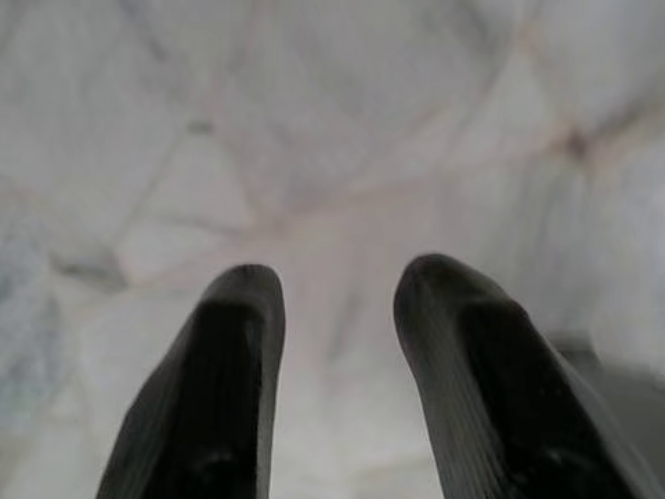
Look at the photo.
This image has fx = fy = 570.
How far is the spot at pixel (466, 55) from where the picture was taken? (Unit: inches) Round it. Just the number.
Answer:
26
ok so the spot at pixel (444, 260) and the spot at pixel (483, 188), which one is further away from the camera in this shot
Answer:
spot at pixel (483, 188)
Tell me the distance from the viewpoint to the spot at pixel (342, 125). (Unit: inches) Round it. Just the number.
Answer:
27
I need to know: is the spot at pixel (484, 263) over 14 in from the camera? (Y/N)
Answer:
Y
